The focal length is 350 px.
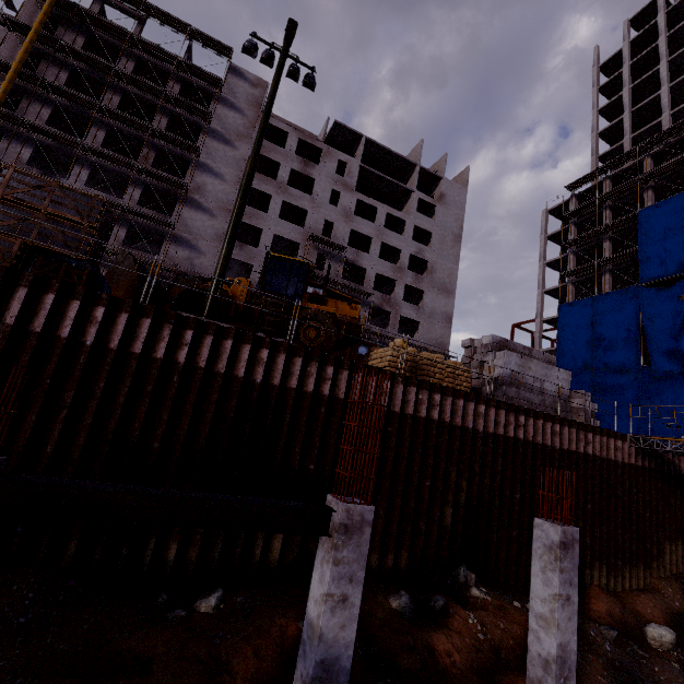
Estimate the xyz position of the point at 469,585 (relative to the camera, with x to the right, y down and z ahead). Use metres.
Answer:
(3.63, 6.90, 9.88)

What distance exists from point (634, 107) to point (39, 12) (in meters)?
68.8

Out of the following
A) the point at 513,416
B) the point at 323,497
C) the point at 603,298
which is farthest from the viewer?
the point at 603,298

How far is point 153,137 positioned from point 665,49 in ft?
197

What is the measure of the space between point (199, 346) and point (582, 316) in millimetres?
40531

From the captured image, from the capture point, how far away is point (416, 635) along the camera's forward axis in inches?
298

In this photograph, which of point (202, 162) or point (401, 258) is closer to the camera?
point (202, 162)

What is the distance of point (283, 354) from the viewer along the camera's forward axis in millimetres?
9947

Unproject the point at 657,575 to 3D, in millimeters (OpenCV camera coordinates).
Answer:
(13667, 10088, 14974)

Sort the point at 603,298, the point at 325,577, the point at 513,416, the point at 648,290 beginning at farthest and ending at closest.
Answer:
the point at 603,298, the point at 648,290, the point at 513,416, the point at 325,577

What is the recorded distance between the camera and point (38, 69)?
29.7 m

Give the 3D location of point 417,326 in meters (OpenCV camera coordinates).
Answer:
(9.31, -1.97, 42.53)

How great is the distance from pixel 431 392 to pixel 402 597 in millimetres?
5849

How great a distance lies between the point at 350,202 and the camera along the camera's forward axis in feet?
131

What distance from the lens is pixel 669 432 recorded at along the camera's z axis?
27832mm

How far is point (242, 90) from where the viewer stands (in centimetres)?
3680

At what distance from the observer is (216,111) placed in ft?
116

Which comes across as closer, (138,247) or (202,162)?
(202,162)

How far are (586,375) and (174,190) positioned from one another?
43836 mm

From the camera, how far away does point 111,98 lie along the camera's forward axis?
1246 inches

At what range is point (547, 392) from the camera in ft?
49.2

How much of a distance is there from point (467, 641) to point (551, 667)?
6.05 ft

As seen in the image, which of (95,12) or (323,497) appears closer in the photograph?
(323,497)
